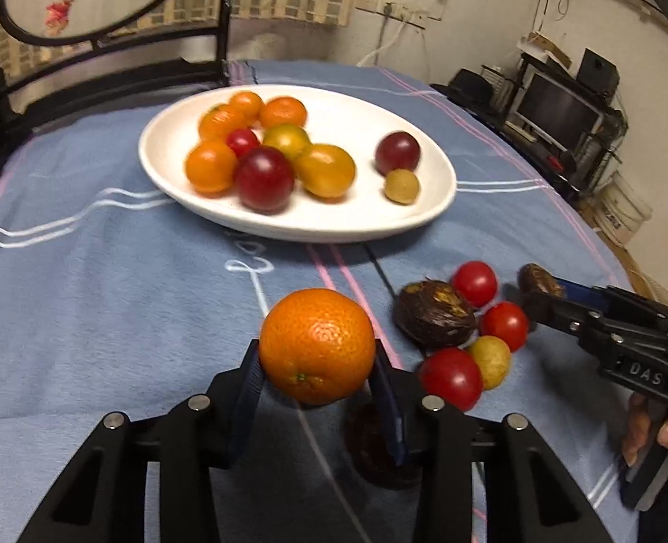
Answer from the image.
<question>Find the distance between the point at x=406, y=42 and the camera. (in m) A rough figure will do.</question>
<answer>0.92 m.</answer>
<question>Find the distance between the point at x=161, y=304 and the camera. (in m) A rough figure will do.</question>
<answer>0.13 m.</answer>
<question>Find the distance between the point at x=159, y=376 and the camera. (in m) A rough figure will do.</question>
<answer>0.11 m.</answer>
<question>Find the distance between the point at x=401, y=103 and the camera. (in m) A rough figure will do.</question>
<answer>0.43 m.</answer>
